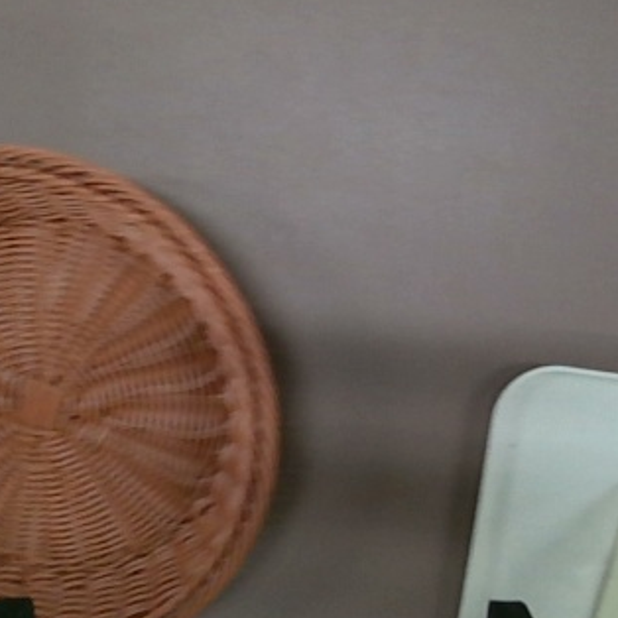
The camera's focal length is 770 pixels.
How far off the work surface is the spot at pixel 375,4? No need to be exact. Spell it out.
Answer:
zero millimetres
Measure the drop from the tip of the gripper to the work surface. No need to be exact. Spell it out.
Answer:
two hundred ninety-two millimetres
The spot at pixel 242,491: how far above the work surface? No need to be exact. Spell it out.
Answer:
fifty-four millimetres
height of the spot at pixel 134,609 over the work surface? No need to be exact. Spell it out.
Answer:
forty-three millimetres
